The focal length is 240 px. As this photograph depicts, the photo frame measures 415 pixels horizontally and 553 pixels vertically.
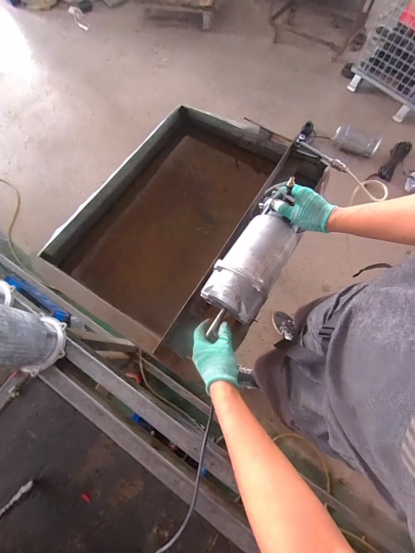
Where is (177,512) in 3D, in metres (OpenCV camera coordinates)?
(-0.059, 0.454, 0.457)

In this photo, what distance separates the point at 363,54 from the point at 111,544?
3.014 metres

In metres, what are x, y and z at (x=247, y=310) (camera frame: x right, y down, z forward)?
(0.080, 0.068, 0.475)

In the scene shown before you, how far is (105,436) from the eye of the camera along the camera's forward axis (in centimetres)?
50.7

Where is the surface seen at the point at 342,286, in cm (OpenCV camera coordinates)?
(79.4, 5.7, 140.0)

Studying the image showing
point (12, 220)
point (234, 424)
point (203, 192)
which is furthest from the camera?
point (12, 220)

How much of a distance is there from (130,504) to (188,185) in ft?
2.940

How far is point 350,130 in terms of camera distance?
5.687 ft

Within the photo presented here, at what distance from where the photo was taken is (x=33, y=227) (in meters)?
1.809

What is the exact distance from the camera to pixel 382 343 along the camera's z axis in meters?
0.273

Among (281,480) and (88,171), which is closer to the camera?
(281,480)

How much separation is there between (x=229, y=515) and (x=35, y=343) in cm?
51.3

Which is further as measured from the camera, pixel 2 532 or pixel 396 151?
pixel 396 151

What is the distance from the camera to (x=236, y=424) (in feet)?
1.168

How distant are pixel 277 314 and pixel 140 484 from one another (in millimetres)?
1019

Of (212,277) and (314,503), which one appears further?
(212,277)

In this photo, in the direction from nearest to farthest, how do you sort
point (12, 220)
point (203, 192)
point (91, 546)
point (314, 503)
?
point (314, 503), point (91, 546), point (203, 192), point (12, 220)

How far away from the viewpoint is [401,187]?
1.622m

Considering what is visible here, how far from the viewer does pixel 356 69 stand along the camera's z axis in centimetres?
195.5

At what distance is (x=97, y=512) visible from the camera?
1.525ft

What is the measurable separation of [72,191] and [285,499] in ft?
7.315

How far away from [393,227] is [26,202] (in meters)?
2.206

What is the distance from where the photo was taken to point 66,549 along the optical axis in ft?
1.459
